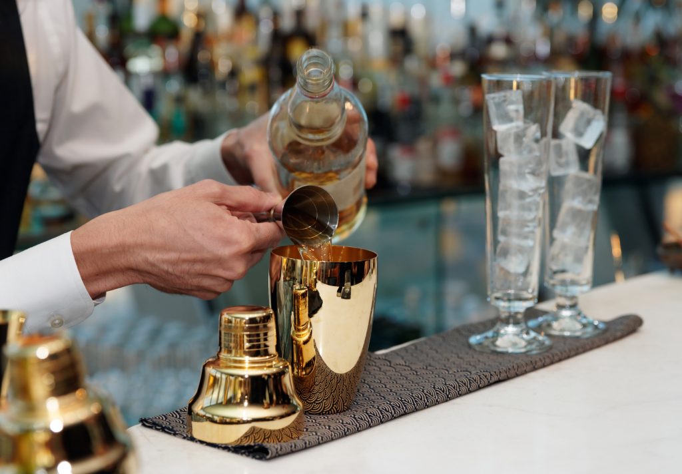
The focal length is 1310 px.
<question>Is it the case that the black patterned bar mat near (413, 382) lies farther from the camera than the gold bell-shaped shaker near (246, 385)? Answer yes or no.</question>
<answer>yes</answer>
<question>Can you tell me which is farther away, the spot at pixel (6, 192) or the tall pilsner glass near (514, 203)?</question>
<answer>The more distant is the spot at pixel (6, 192).</answer>
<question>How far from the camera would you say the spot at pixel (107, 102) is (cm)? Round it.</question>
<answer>Approximately 162 centimeters.</answer>
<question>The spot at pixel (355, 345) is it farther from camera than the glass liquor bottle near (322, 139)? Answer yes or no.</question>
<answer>no</answer>
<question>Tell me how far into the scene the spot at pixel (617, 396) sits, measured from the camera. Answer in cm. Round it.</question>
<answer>Approximately 109 centimeters.</answer>
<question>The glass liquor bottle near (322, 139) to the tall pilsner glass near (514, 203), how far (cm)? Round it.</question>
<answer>Roughly 19 centimeters in a straight line.</answer>
